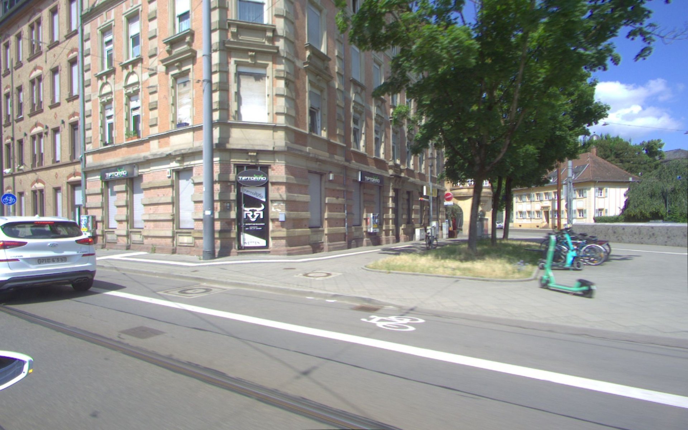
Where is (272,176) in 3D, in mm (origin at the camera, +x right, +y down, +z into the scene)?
(-2746, -1657, 13516)

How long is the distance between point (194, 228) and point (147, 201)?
11.2ft

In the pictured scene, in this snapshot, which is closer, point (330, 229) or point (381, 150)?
point (330, 229)

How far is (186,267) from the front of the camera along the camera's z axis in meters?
11.0

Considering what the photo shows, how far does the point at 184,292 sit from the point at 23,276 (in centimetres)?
282

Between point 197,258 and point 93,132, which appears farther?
point 93,132

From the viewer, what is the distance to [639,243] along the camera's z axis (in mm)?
21667

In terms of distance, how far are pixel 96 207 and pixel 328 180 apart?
12282mm

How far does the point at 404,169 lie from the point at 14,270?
68.7 feet

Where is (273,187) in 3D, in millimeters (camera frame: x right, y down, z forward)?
(-2756, -1283, 13606)

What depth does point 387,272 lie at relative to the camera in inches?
384

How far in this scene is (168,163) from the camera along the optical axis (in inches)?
581

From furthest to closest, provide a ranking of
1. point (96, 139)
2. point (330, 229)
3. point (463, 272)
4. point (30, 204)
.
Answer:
point (30, 204), point (96, 139), point (330, 229), point (463, 272)

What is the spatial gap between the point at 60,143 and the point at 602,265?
90.3 feet

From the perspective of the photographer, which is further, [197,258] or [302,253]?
[302,253]

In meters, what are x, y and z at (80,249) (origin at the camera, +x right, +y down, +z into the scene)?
(-5.37, 0.56, 7.17)

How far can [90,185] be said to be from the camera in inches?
729

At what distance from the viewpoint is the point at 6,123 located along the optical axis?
2460cm

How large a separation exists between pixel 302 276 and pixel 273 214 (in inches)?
184

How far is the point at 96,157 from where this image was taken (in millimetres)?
18110

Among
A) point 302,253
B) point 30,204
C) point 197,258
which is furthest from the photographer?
point 30,204

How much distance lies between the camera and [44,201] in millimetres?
21846

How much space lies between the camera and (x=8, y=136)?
80.1ft
